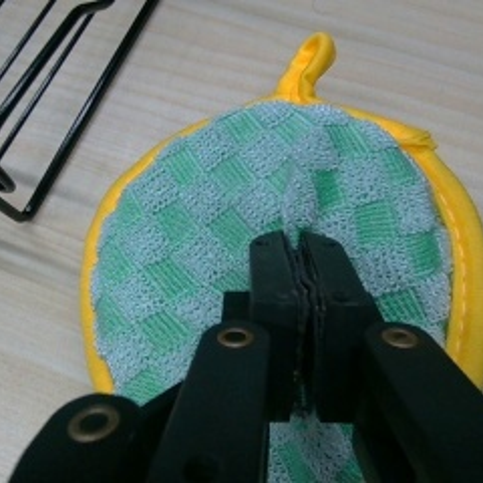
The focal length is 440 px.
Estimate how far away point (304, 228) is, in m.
0.120
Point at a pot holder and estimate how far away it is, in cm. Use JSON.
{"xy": [292, 166], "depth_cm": 13.3}
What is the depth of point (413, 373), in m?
0.063
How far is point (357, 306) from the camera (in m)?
0.075
